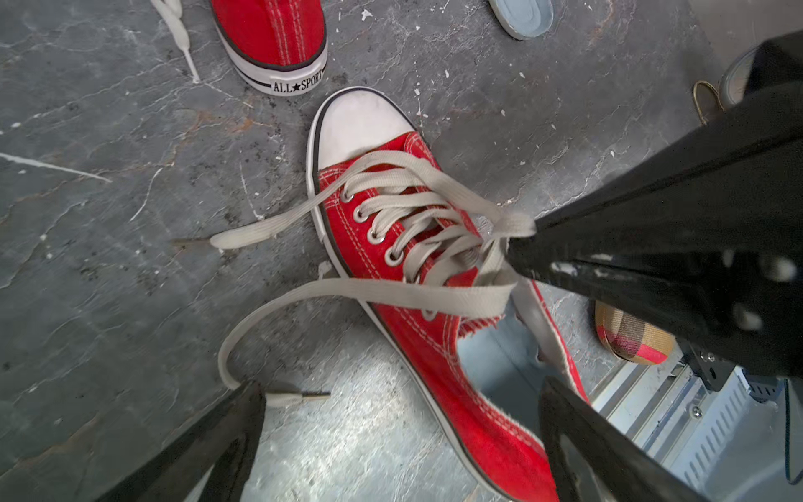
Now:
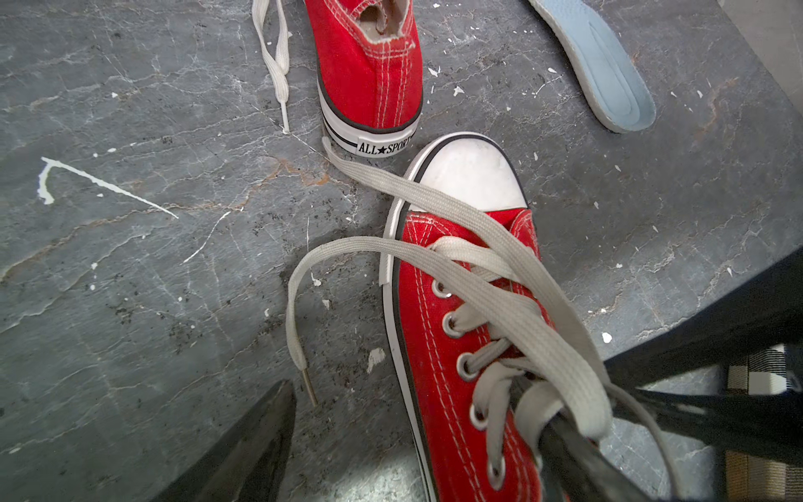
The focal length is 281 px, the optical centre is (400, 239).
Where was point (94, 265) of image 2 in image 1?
[43, 236]
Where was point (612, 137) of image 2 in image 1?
[517, 45]
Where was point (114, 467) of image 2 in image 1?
[125, 384]
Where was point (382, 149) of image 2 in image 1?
[296, 87]
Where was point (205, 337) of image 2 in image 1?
[171, 278]
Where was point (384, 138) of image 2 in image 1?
[295, 75]
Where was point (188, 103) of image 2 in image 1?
[82, 63]
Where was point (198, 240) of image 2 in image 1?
[138, 199]
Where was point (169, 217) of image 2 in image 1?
[102, 182]
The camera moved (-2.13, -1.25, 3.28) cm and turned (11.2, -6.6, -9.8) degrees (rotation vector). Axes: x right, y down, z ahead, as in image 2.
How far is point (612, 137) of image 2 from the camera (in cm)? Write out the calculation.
Match in image 1: (517, 45)
Lens distortion: small, but non-square pixels can throw off triangulation
Depth: about 25.9 cm
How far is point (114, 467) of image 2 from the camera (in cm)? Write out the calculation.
Match in image 1: (125, 384)
Lens distortion: small, but non-square pixels can throw off triangulation
Depth: about 11.5 cm
